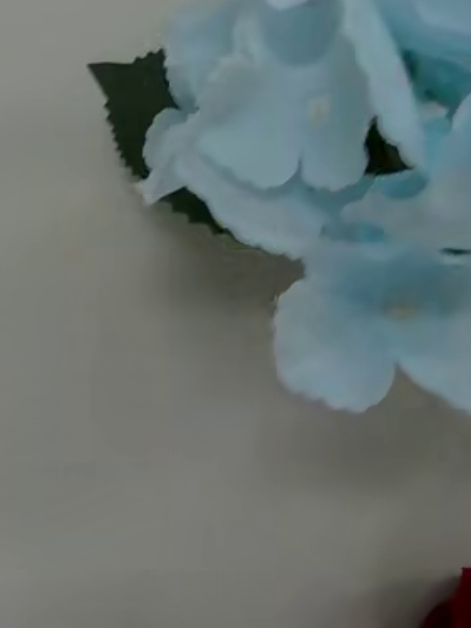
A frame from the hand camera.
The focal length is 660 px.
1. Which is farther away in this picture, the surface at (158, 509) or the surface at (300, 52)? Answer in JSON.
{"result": "surface at (158, 509)"}
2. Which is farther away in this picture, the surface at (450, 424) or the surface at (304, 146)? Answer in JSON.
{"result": "surface at (450, 424)"}
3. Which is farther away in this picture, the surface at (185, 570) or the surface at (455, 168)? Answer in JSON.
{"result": "surface at (185, 570)"}
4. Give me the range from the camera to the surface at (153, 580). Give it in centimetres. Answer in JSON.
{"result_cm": 18.9}
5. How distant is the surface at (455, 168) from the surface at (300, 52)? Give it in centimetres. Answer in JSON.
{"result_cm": 3.9}
